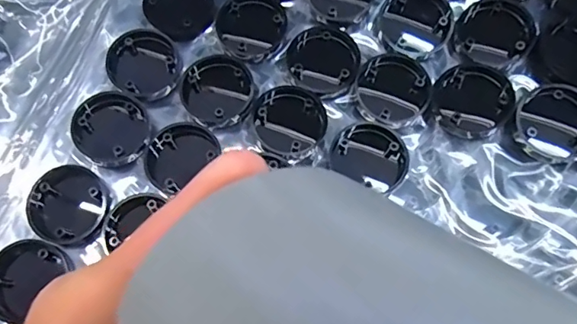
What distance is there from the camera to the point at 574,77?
0.676 ft

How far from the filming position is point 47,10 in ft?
0.699

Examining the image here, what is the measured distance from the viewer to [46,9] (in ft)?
0.701

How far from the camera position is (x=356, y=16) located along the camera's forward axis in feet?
0.714

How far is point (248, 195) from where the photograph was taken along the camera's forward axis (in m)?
0.078

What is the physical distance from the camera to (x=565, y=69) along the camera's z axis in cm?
20.7

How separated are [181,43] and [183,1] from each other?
0.069 ft

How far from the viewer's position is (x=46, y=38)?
0.700 ft

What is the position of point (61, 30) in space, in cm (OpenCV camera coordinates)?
(-10.3, -5.9, 21.8)

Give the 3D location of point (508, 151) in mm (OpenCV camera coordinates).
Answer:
(86, -4, 201)

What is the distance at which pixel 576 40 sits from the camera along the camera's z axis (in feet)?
0.695

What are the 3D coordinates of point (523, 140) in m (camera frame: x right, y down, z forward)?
(0.091, -0.008, 0.200)

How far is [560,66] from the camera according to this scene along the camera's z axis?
0.207m
